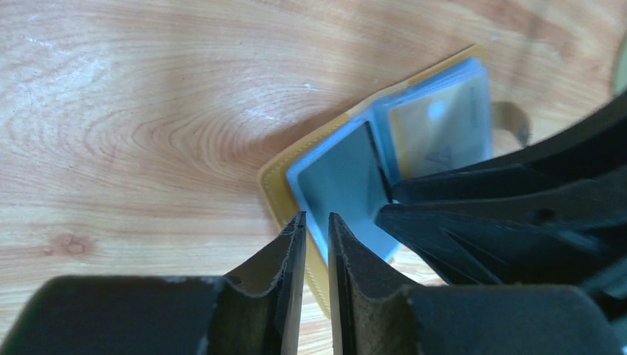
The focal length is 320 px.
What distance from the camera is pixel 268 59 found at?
0.466 ft

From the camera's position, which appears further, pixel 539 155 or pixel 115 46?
pixel 539 155

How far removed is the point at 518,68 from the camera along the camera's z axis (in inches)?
8.48

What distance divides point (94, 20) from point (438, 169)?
6.97 inches

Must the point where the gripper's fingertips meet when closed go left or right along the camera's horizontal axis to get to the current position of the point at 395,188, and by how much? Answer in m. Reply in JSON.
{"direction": "right", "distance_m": 0.046}

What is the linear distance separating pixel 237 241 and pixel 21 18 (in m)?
0.120

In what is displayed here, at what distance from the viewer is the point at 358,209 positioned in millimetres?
179

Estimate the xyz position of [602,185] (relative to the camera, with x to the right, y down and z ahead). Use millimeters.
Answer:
(93, 1, 103)

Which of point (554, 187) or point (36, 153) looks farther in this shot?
point (554, 187)

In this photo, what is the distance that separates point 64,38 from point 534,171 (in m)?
0.194

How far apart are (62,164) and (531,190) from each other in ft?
0.660

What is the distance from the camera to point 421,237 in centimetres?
16.1

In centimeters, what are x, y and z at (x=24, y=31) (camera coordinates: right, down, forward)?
(-9.7, -4.9, 10.5)

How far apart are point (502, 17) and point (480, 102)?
55mm

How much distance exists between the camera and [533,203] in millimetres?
121

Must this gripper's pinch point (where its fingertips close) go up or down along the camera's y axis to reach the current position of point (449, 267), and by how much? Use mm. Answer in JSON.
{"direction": "down", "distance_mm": 26}

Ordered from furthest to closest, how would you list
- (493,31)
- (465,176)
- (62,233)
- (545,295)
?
(493,31)
(465,176)
(62,233)
(545,295)

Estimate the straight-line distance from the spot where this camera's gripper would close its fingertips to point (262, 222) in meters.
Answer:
0.037

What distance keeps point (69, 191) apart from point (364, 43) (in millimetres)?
147

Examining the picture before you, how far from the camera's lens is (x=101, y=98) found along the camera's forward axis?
12.0 centimetres

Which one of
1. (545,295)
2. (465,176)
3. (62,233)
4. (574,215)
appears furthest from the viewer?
(465,176)

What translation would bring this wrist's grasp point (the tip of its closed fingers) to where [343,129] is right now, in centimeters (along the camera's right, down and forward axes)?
(1.4, -4.3, 1.3)

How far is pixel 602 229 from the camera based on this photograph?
0.351 feet

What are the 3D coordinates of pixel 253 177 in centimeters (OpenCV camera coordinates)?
(-3.3, -0.2, 15.9)

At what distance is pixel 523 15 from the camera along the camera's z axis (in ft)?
0.657

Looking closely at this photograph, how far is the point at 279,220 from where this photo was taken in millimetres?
163
